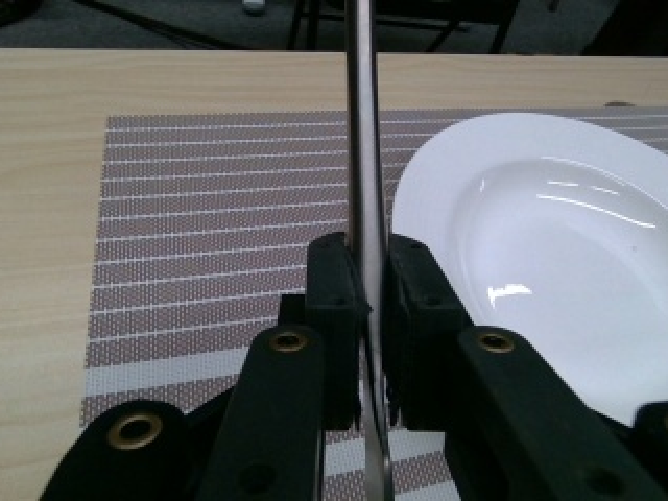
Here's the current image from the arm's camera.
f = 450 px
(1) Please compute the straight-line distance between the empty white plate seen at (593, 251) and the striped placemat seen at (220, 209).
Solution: 20.4 cm.
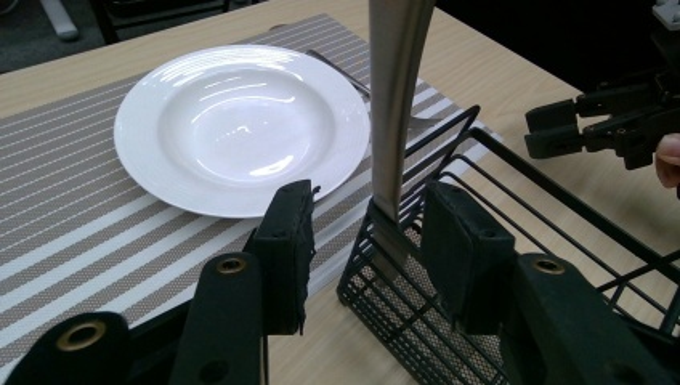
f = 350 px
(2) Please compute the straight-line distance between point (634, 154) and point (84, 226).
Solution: 41.5 cm.
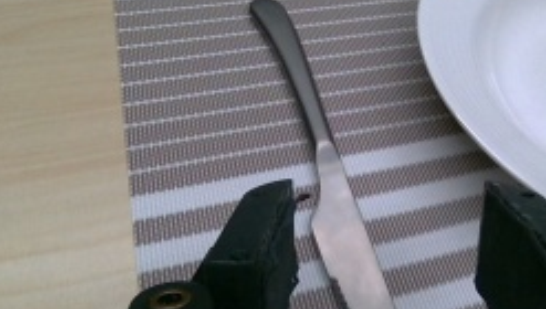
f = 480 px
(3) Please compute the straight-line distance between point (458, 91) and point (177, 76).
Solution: 13.2 cm.
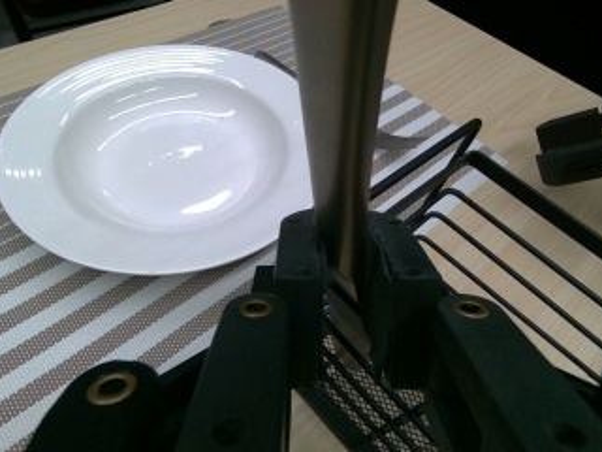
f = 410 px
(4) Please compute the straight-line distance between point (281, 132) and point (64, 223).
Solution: 15.2 cm.
